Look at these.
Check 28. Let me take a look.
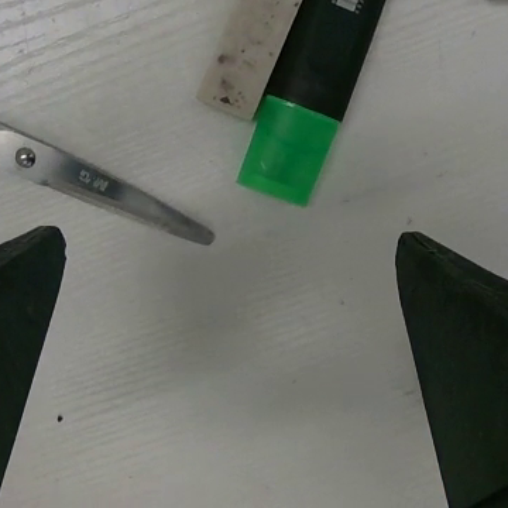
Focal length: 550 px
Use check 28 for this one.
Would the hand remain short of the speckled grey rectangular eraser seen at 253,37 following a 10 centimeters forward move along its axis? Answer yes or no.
No

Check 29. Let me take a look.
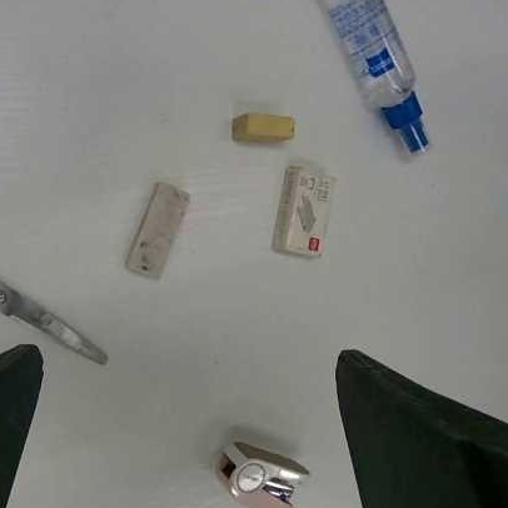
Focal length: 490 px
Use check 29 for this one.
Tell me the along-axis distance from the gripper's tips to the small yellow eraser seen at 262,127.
About 17.8 centimeters

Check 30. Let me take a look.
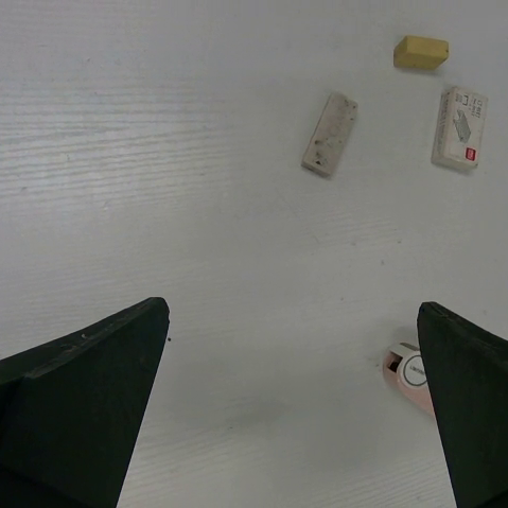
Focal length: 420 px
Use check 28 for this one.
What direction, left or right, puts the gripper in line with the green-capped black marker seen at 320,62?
Right

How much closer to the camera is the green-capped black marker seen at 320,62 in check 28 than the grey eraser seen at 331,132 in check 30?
9.5 centimeters

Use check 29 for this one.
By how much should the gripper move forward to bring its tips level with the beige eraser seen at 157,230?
About 12.8 centimeters

